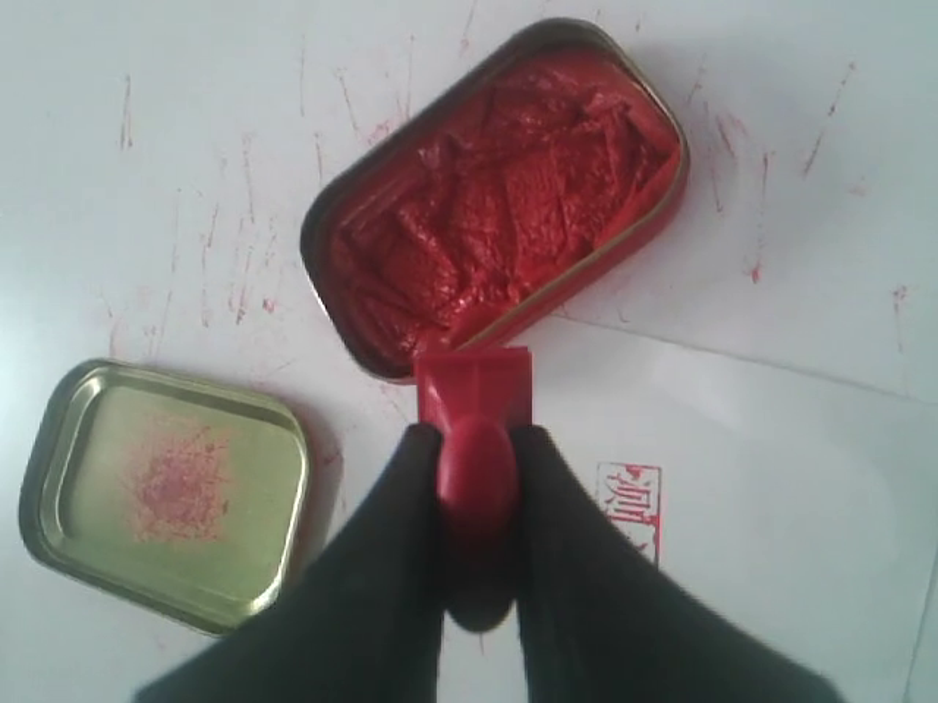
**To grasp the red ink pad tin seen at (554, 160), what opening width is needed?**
Somewhere near 8.4 cm.

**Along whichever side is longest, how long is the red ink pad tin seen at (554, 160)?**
Somewhere around 12.9 cm.

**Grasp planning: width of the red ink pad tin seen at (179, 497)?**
Something like 8.6 cm.

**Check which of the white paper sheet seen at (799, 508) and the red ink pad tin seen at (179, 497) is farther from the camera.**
The red ink pad tin.

